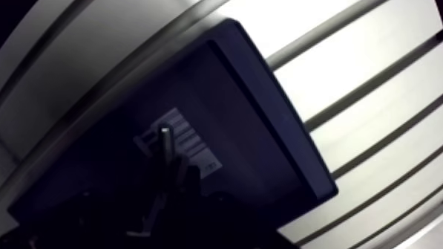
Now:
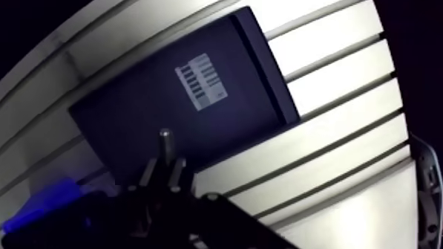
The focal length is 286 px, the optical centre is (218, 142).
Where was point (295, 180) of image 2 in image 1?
[328, 243]
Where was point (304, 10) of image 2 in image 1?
[330, 8]
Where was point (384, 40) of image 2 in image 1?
out of view
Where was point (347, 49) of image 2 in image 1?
[396, 62]
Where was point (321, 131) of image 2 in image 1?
[362, 183]
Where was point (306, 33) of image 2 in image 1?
[336, 47]
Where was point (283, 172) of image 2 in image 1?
[312, 238]
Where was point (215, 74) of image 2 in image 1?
[197, 138]
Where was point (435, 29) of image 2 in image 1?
out of view
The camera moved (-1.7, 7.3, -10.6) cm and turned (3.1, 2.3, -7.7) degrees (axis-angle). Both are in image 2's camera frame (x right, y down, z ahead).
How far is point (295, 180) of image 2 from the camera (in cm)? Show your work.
In image 1: (328, 243)
Lens distortion: too large to triangulate
Depth ≈ 34.3 cm
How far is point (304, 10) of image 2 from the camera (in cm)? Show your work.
In image 1: (330, 8)
Lens distortion: too large to triangulate
Depth ≈ 26.0 cm
